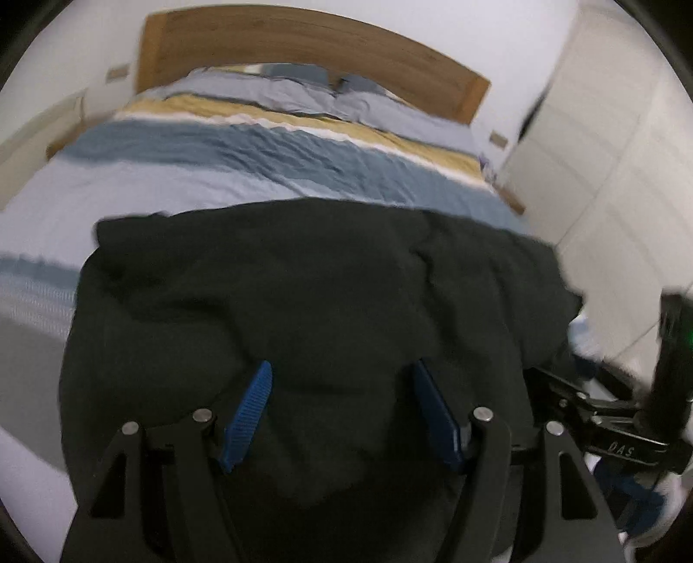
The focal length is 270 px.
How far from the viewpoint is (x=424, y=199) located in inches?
24.34

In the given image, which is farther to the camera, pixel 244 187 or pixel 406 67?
pixel 406 67

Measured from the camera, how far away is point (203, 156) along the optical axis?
47.3 centimetres

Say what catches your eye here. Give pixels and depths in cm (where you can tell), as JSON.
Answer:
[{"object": "bed", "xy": [182, 182], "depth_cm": 40.0}, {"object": "dark garment", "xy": [303, 312]}, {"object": "wooden headboard", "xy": [303, 43]}]

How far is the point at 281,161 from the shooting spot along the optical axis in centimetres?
53.0

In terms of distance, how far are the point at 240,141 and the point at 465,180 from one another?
0.80 m

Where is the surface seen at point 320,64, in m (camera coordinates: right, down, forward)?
(-0.103, -1.009, 0.865)

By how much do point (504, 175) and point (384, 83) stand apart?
101.8 cm

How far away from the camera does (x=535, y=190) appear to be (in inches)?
47.27

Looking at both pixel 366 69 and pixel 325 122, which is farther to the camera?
pixel 366 69

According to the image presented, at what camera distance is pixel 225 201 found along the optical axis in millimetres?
398

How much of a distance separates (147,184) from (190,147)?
182 millimetres

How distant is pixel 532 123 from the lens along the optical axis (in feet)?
3.66

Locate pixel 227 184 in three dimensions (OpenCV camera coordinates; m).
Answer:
(-0.216, -0.195, 0.431)

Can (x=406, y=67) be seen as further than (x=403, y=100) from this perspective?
No

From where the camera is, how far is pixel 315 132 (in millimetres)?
704

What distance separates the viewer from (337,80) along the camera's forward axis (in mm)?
937

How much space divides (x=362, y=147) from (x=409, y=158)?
18.1 cm
